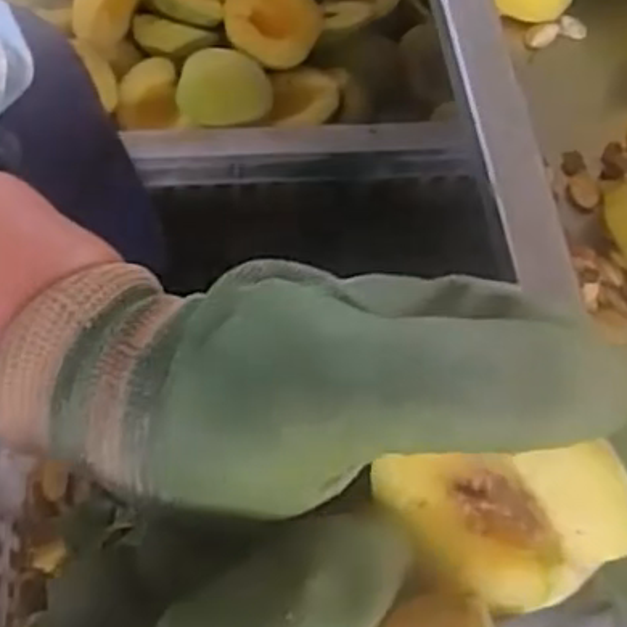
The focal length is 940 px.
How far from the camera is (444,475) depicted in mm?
230

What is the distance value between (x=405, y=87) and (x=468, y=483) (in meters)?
0.432

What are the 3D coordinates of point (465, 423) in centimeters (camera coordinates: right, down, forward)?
(3.0, 2.1, 19.5)

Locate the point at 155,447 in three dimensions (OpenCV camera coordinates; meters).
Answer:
(-0.036, 0.029, 0.215)

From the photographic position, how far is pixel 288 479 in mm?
214

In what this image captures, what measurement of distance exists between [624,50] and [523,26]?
0.150ft

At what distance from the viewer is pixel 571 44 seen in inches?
16.20

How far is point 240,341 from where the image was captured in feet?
0.679

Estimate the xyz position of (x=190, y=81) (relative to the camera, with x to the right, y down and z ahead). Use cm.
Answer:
(-7.2, -13.7, 53.4)

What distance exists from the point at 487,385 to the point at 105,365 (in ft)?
0.288

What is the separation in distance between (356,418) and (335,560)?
0.135 feet

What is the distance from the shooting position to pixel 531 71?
1.336ft

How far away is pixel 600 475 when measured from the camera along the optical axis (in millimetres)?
211

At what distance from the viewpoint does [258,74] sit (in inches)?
21.21

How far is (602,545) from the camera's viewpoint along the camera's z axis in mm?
217

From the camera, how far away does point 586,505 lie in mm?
215
